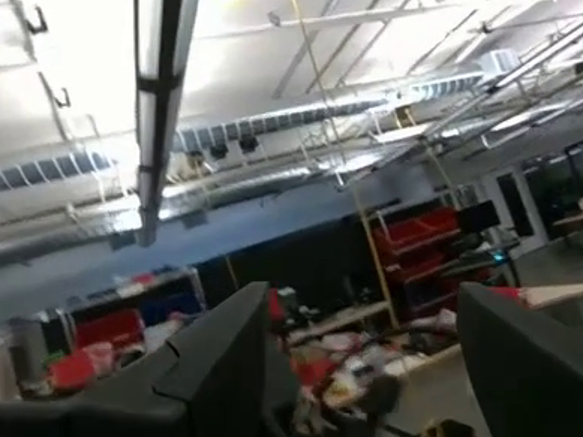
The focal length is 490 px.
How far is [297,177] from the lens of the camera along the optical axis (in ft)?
17.62

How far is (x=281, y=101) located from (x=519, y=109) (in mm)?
3024

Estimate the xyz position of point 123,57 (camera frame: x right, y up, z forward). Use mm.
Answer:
(-1098, 1058, 3230)

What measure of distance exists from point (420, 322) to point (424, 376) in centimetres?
47.7

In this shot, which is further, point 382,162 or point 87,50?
point 382,162

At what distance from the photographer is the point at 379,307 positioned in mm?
4495

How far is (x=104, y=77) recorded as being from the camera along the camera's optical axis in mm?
3376

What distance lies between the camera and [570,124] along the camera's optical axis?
5.78 m

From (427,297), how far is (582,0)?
10.628ft

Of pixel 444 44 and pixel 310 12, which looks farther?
pixel 444 44

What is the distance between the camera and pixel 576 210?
18.129ft

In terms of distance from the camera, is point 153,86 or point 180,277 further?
point 180,277

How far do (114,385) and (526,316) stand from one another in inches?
2.58

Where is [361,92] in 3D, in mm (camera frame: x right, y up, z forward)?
(687, 1225, 4667)

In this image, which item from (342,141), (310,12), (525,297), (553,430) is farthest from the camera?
(342,141)

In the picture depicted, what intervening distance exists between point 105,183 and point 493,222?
12.356 ft

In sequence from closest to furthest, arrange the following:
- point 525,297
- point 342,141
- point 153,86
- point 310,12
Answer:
1. point 153,86
2. point 525,297
3. point 310,12
4. point 342,141

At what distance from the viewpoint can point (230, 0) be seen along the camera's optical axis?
303.7 centimetres

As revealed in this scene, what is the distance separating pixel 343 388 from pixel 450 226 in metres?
3.14

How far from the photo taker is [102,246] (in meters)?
5.10

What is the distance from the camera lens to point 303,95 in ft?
15.16

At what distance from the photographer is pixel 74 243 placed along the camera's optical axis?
5.03m

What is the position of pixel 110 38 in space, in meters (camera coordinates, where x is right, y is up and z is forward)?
(-1.100, 1.099, 2.994)
